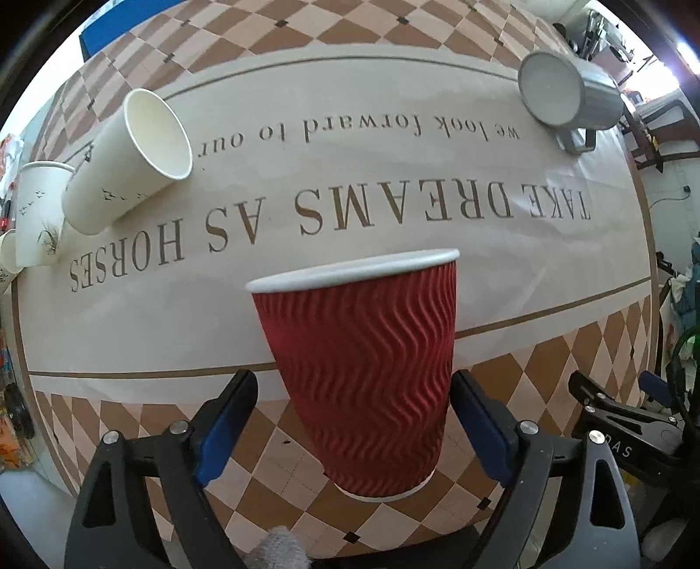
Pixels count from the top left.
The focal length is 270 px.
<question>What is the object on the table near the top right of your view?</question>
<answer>It is a silver-grey metal mug with a handle.</answer>
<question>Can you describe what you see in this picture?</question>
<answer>A red ribbed paper cup is between two gripper jaws above a table with a patterned, printed cover, with white paper cups on the left and a grey metal mug at the top right.</answer>
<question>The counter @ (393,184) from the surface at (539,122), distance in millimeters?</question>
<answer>183</answer>
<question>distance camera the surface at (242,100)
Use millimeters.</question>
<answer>151</answer>
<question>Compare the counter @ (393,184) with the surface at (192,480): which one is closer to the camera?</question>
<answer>surface at (192,480)</answer>
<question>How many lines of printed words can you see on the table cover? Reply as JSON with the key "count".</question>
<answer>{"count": 2}</answer>
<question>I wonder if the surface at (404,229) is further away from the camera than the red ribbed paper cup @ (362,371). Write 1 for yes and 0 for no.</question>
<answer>1</answer>
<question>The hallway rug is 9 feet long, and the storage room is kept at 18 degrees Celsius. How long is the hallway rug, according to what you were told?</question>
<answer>The hallway rug is 9 feet long.</answer>
